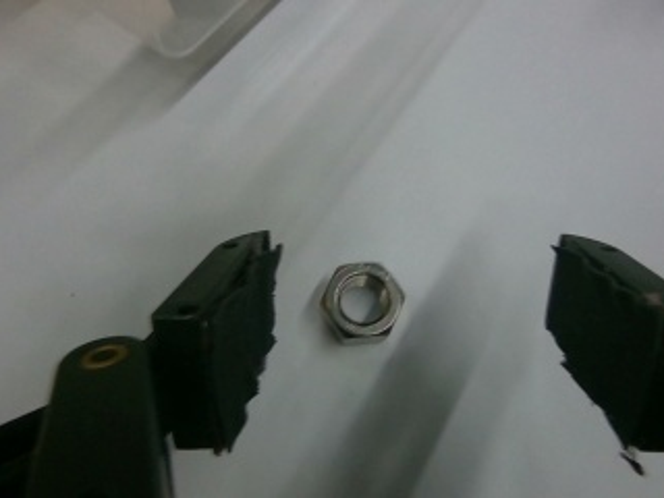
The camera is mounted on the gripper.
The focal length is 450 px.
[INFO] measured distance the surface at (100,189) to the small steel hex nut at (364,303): 0.089m
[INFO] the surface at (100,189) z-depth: 0.146m
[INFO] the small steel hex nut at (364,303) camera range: 0.133m
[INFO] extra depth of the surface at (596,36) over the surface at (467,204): 0.027m
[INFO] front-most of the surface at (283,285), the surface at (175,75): the surface at (283,285)
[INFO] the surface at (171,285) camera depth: 0.136m
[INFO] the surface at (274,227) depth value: 0.143m
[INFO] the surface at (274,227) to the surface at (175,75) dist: 0.068m
